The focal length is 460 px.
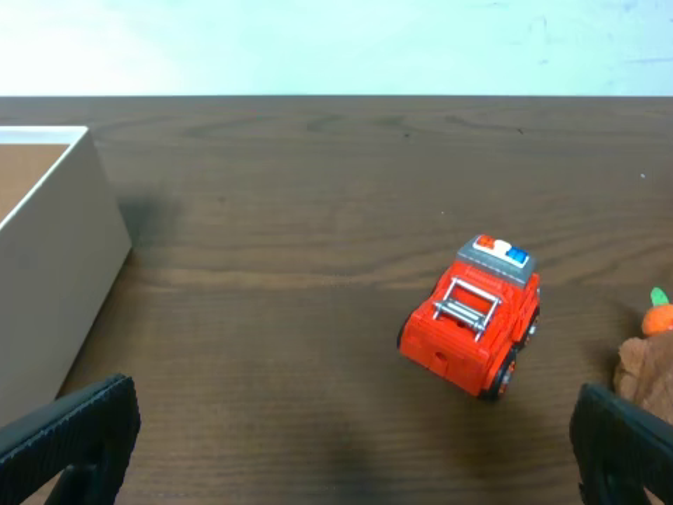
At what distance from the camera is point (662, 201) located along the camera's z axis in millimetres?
407

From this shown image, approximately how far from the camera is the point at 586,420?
88mm

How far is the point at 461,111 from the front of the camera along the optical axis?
554 mm

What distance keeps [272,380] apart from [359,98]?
0.420m

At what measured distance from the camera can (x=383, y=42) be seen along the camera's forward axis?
55.2 centimetres

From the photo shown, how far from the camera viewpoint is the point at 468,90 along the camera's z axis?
0.594 metres

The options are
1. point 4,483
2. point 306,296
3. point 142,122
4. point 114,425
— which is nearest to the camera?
point 4,483

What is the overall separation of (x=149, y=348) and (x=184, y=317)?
3.0cm

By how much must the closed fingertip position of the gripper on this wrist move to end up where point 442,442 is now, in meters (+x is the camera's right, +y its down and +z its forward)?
(0.054, 0.066, 0.145)

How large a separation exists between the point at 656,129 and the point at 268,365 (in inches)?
20.67

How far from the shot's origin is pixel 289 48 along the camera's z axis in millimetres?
547

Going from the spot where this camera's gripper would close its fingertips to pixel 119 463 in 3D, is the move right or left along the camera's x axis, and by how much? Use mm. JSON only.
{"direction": "left", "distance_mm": 46}

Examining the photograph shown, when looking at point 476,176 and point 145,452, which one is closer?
point 145,452

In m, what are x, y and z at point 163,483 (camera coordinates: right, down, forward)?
(-0.086, 0.114, 0.226)

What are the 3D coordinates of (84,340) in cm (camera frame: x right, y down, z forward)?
(-16.2, 5.6, 29.5)

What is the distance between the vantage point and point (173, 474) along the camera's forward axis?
23.0cm

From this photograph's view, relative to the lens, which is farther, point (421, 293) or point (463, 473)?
point (421, 293)

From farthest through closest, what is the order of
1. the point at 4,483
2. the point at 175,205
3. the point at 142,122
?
the point at 142,122 → the point at 175,205 → the point at 4,483

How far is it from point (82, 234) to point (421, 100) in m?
0.435

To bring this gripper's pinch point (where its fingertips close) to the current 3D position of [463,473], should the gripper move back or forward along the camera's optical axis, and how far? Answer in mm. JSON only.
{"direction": "forward", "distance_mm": 133}

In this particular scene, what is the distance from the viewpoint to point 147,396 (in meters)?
0.264

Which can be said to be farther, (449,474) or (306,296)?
(306,296)

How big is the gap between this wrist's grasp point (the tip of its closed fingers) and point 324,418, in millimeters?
167

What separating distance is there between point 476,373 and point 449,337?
0.025 metres

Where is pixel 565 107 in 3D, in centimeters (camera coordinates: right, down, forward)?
(29.0, -18.4, 56.5)

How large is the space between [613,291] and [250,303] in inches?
10.21

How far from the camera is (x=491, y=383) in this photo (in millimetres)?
238
